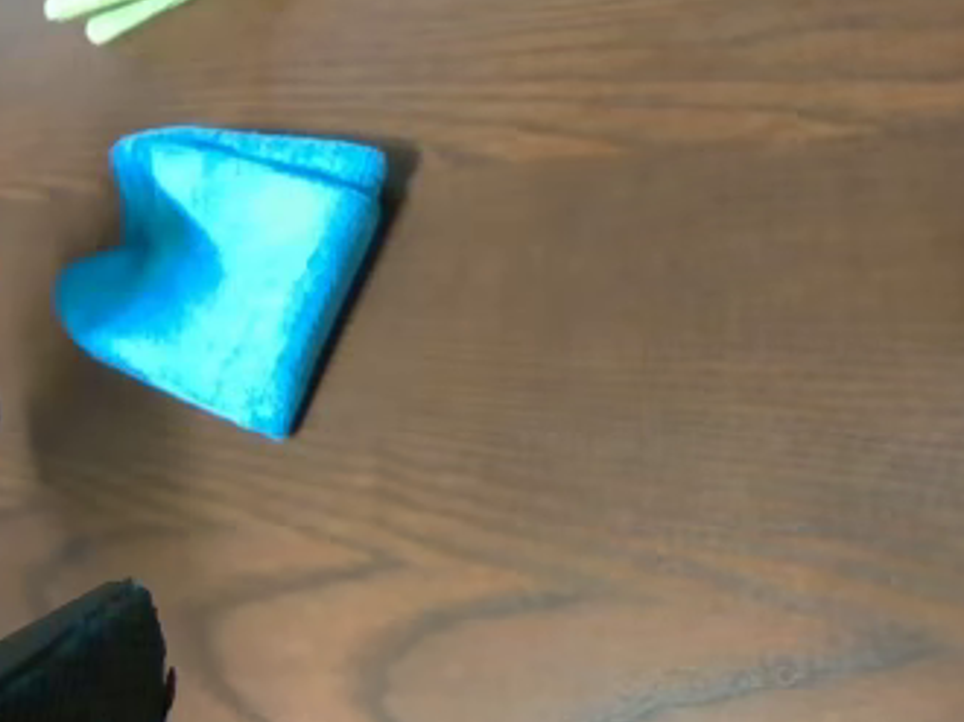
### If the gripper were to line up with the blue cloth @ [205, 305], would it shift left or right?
left

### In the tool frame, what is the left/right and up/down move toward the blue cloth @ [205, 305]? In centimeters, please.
18.4 to the left and 11.2 down

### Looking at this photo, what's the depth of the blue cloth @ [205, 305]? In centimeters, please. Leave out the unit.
43.5

